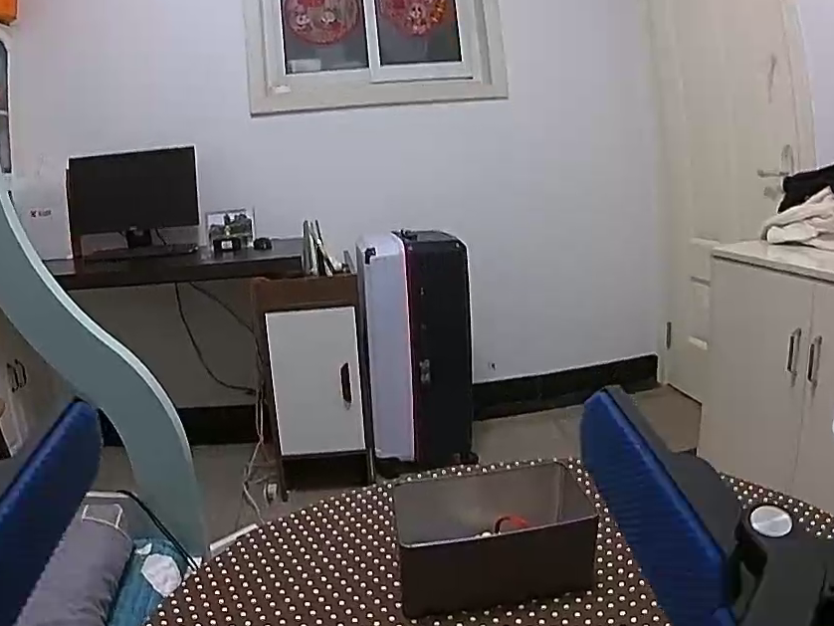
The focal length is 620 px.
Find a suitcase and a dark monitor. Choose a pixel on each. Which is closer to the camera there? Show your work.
Suitcase: at (412, 274), depth ≈ 181.9 cm
Dark monitor: at (135, 188), depth ≈ 216.2 cm
Comparison: 181.9 < 216.2
Closer: suitcase
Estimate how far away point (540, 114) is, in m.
2.360
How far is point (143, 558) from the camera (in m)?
0.818
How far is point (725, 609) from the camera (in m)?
0.061
